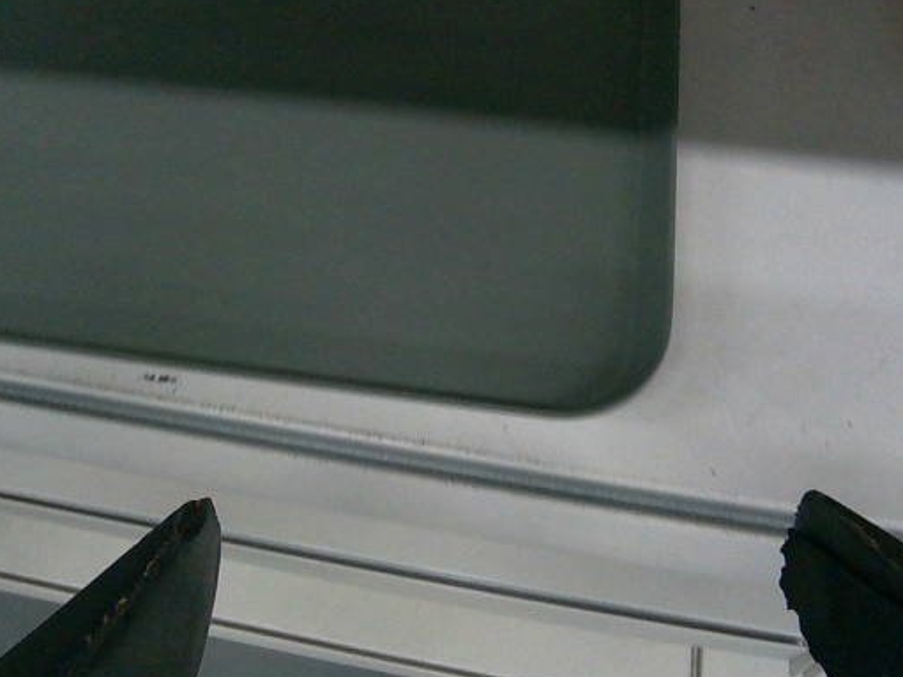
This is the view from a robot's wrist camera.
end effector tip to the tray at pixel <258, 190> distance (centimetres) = 19.1
